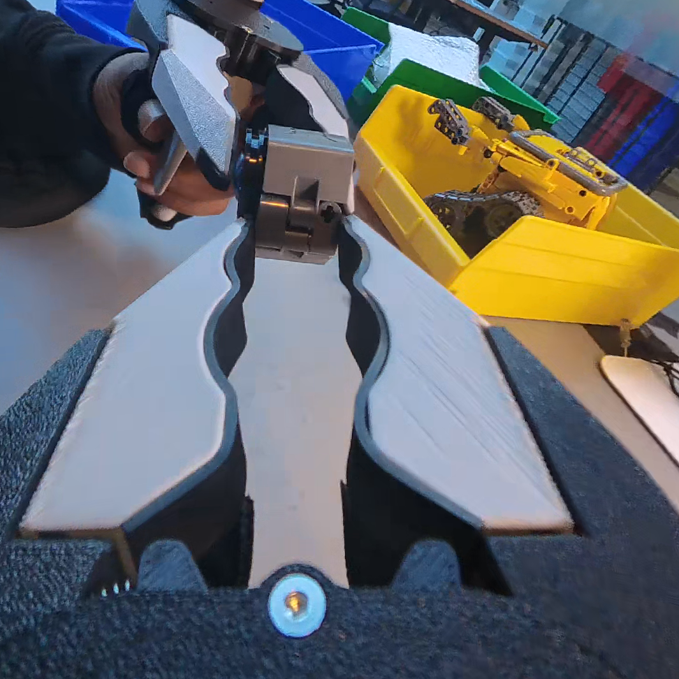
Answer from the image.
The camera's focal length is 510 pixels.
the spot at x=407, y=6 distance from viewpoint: 373.2 centimeters
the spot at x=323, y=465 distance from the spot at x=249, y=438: 3.9 centimeters
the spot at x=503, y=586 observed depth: 6.4 centimeters
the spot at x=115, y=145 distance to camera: 26.4 centimeters
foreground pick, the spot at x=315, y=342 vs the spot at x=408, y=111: the spot at x=315, y=342
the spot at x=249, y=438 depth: 25.3 centimeters
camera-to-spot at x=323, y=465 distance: 26.2 centimeters
